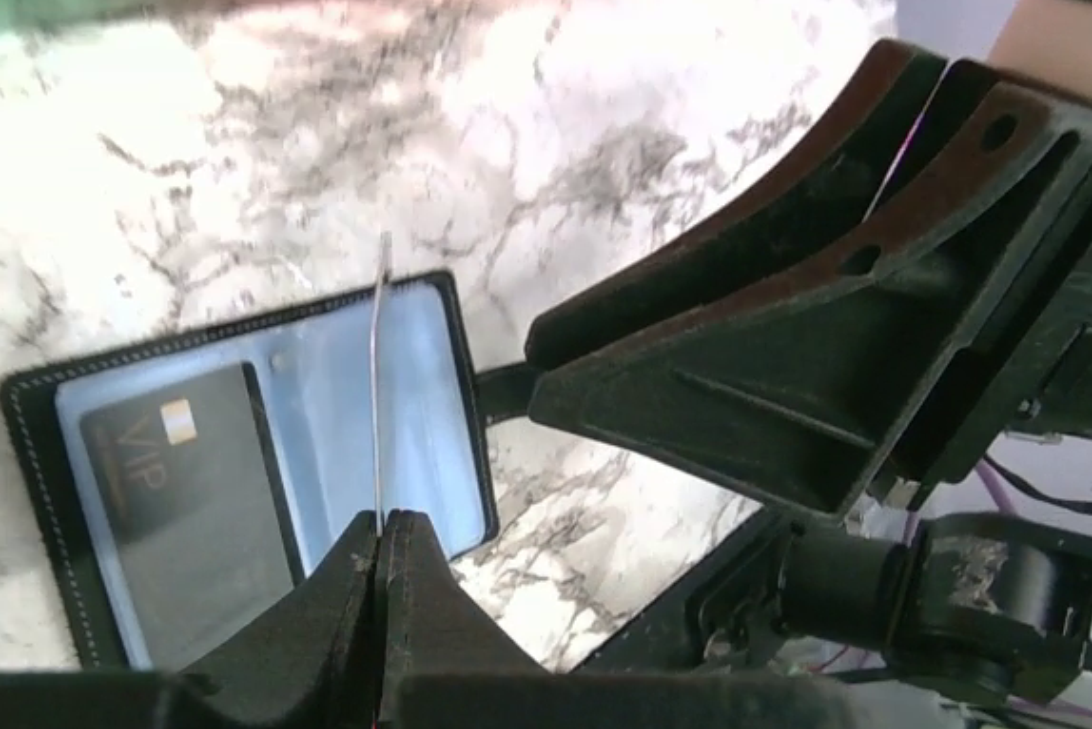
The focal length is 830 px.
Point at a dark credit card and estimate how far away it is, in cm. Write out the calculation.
Location: (179, 442)
Edge pixels: (115, 542), (283, 496)
Size in pixels = √((283 - 115)² + (542 - 496)²) = 174 px
True size ≈ 5.1 cm
Depth = focal length × true size / size in pixels = 830 × 5.1 / 174 = 24.3 cm
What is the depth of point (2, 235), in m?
0.20
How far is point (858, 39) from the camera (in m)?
0.53
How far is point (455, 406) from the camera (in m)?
0.29
